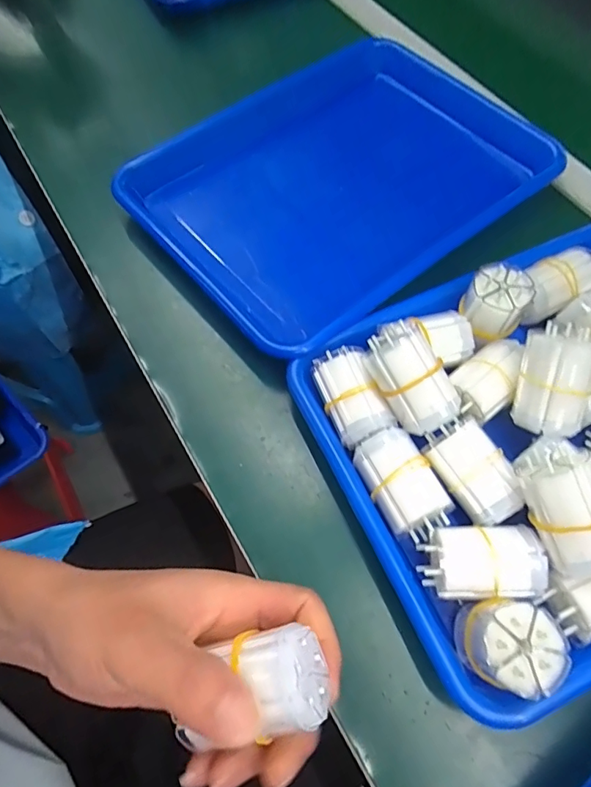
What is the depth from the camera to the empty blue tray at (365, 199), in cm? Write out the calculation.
Opposite edges: (194, 282), (465, 85)
Real span parallel to the image plane: about 29.3 cm
Span in pixels = sqrt((465 - 194)^2 + (282 - 85)^2) = 335 px
Focal length: about 490 px
Depth = focal length * real span / span in pixels = 490 * 29.3 / 335 = 42.9 cm
